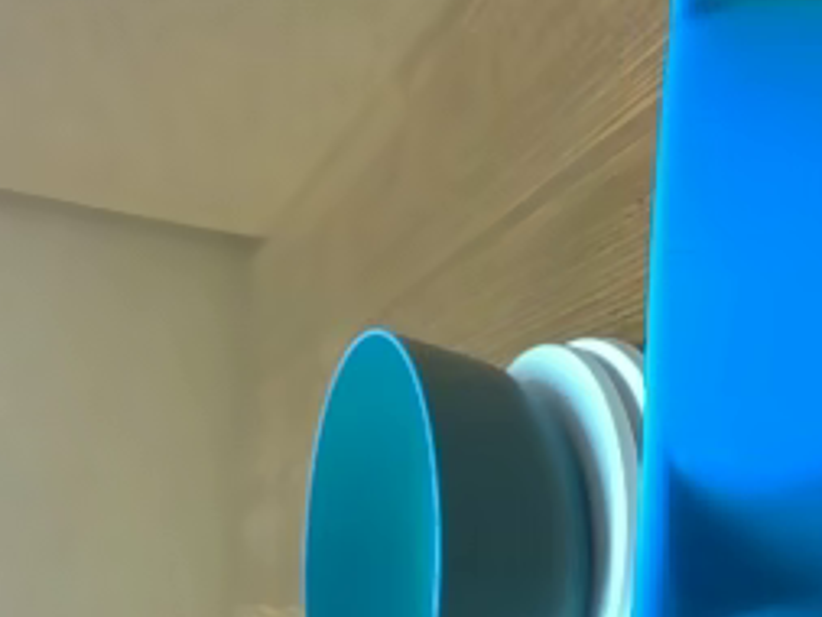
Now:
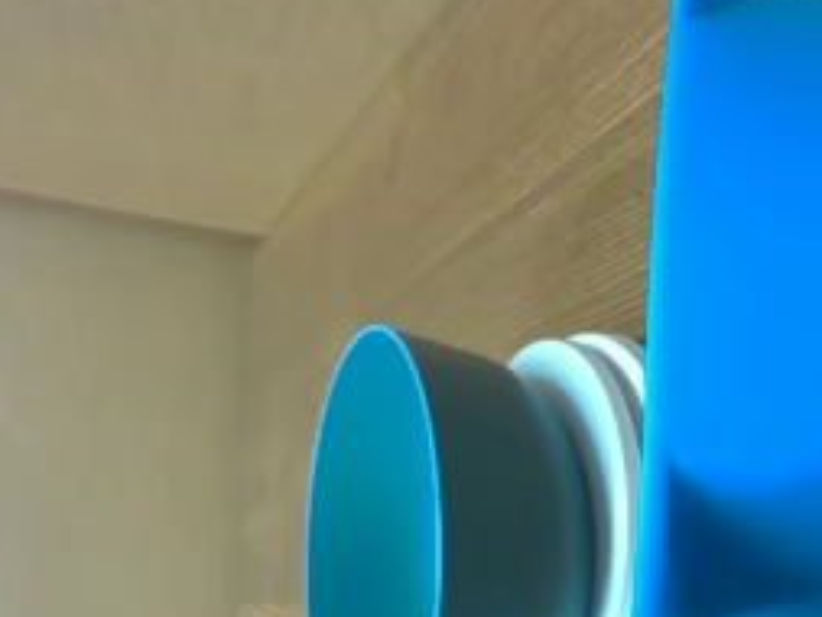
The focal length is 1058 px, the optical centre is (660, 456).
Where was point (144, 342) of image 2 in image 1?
[143, 343]
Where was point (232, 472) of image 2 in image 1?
[230, 474]
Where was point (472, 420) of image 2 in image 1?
[471, 424]
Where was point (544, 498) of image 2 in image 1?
[543, 503]
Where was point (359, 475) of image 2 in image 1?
[357, 479]
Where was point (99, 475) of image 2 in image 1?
[96, 476]
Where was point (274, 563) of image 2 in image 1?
[271, 565]
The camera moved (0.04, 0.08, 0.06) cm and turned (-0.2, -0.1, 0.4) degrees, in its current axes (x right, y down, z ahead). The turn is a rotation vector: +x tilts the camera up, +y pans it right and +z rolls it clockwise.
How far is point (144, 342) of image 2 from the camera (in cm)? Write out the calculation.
Same point in image 1: (143, 343)
Lens distortion: small
Corrected for the turn = (143, 343) rotated by (0.2, 0.1, -0.4) degrees = (144, 343)
Shift in y = 343 - 342 = 1 px, too small to triangulate
Estimated depth: about 102.0 cm
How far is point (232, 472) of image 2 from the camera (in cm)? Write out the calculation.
Same point in image 1: (230, 474)
Lens distortion: small
Corrected for the turn = (230, 474) rotated by (0.2, 0.1, -0.4) degrees = (232, 473)
Shift in y = 473 - 472 = 1 px, too small to triangulate
Estimated depth: about 108.4 cm
